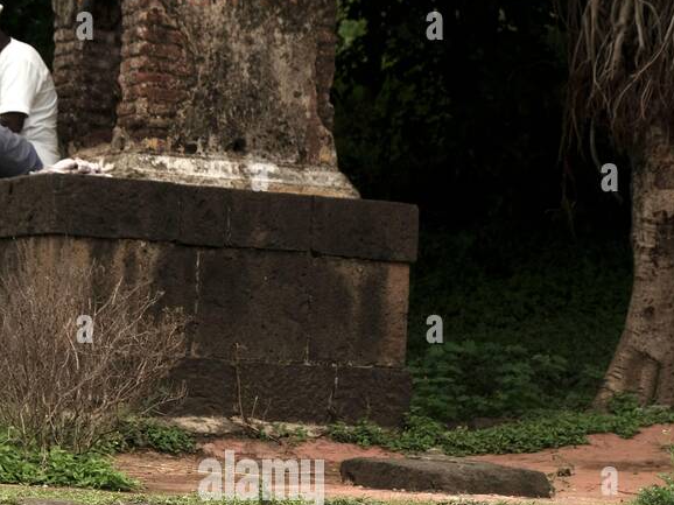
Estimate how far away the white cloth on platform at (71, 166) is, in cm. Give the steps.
Opposite edges: (40, 169), (108, 171)
Real size: about 35.8 cm
Size in pixels = sqrt((108 - 40)^2 + (171 - 169)^2) = 68 px
Focal length: about 2060 px
Distance from the camera = focal length * real size / size in pixels = 2060 * 35.8 / 68 = 1084.5 cm
